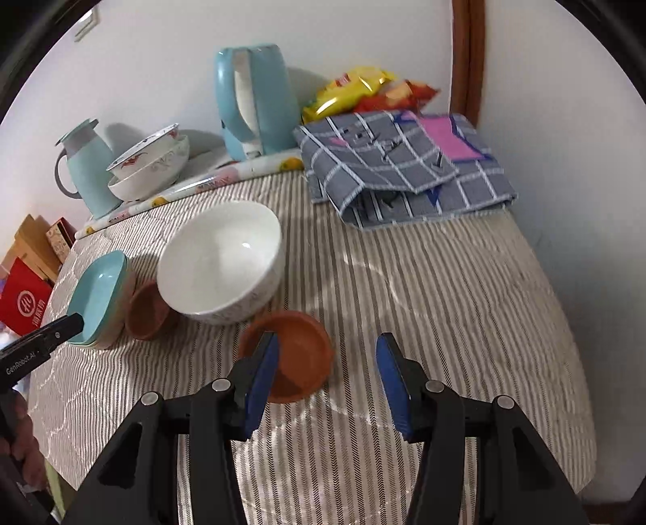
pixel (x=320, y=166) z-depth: 26.1 centimeters
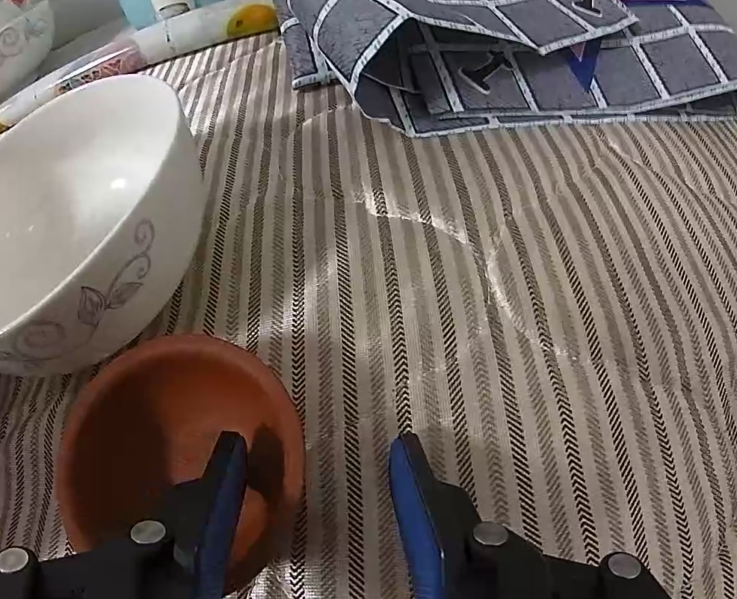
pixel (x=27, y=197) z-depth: 15.7 centimeters
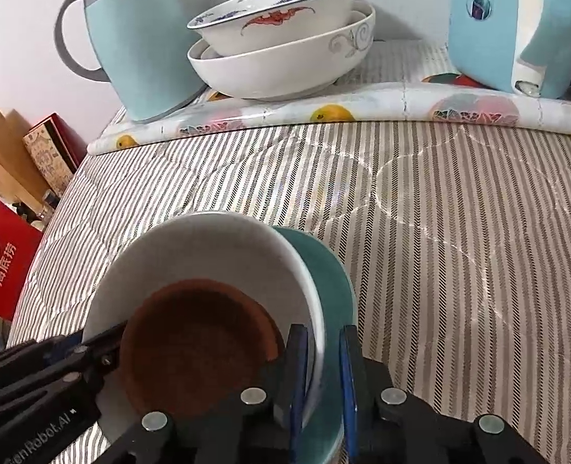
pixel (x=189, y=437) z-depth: 6.7 centimeters
